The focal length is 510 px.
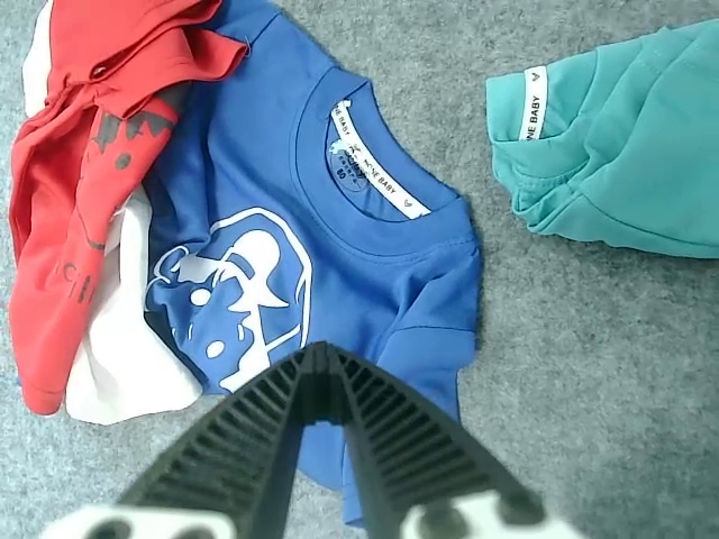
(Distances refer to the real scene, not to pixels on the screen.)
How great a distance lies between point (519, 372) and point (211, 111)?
248mm

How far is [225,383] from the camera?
0.28m

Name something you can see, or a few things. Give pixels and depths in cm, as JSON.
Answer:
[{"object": "white shirt", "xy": [125, 372], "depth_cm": 31.4}, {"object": "red shirt", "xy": [91, 168], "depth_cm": 29.8}, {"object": "blue shirt", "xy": [271, 147], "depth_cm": 32.1}]

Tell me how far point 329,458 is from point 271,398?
0.20m

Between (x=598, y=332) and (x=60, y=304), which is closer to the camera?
(x=598, y=332)

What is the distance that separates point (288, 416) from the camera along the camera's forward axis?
0.10 meters

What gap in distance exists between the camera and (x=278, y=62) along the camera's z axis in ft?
1.06

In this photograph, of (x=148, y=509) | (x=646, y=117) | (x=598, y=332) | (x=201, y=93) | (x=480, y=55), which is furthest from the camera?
(x=201, y=93)

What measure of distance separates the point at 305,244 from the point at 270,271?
0.101 ft

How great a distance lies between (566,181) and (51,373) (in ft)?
1.01

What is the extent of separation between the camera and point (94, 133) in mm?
310

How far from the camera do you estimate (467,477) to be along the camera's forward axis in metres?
0.09

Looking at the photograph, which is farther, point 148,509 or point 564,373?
point 564,373

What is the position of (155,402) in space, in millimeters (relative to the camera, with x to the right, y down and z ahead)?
(-125, 82, 315)

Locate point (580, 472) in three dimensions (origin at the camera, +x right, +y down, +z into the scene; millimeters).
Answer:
(111, 101, 254)

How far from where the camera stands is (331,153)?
308mm

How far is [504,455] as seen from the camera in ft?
0.87

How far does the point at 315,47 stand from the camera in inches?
12.47
